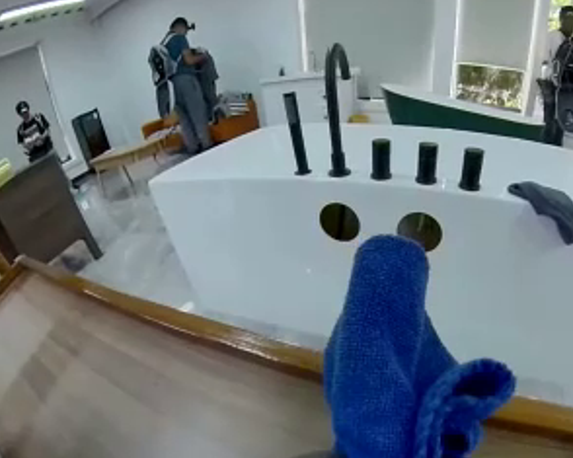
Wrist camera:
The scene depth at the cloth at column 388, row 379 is 0.08 m.
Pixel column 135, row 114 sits 4.71 m from the camera.
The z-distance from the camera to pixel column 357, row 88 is 3.58 m.
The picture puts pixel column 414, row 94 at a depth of 2.06 m.
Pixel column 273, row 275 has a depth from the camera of 0.97 m.
